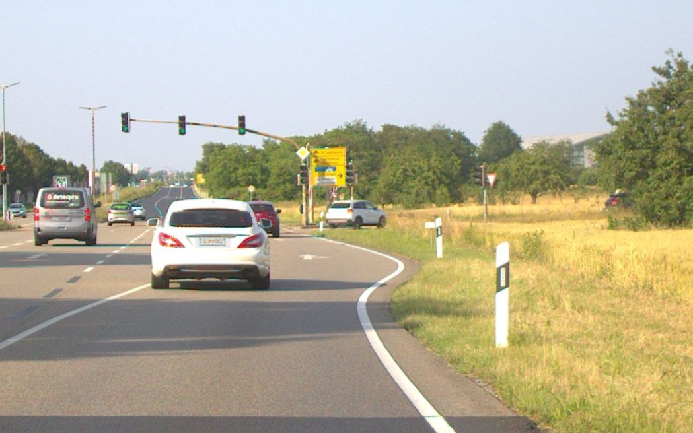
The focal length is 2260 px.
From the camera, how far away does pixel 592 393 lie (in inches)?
664

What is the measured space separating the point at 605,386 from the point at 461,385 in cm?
139

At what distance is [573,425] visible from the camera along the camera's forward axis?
14.7 metres

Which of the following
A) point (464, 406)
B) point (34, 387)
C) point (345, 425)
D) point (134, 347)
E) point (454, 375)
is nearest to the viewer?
point (345, 425)

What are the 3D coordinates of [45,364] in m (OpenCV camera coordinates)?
(-2.65, 1.29, 19.87)

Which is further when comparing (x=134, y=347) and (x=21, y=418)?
(x=134, y=347)

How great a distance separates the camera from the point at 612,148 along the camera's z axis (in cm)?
7182

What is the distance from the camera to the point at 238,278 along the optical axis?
34.2 m

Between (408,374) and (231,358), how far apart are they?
2.37 meters

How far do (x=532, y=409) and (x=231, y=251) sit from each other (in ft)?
61.0

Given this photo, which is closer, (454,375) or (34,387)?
(34,387)

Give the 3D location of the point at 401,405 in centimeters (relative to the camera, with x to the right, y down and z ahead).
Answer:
(40, 136, 1636)

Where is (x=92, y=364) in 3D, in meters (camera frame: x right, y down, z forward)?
(-2.25, 1.30, 19.95)

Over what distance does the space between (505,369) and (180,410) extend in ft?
13.9

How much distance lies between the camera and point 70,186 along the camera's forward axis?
7055 cm

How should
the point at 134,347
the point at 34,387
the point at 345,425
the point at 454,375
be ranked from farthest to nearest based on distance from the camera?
the point at 134,347
the point at 454,375
the point at 34,387
the point at 345,425

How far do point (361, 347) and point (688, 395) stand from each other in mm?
6543

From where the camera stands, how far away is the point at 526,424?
14929mm

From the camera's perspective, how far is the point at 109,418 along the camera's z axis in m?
15.3

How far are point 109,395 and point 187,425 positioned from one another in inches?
82.8

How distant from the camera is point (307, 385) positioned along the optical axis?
1805 centimetres

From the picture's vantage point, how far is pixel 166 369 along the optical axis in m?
19.5

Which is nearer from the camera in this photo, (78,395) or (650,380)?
(78,395)
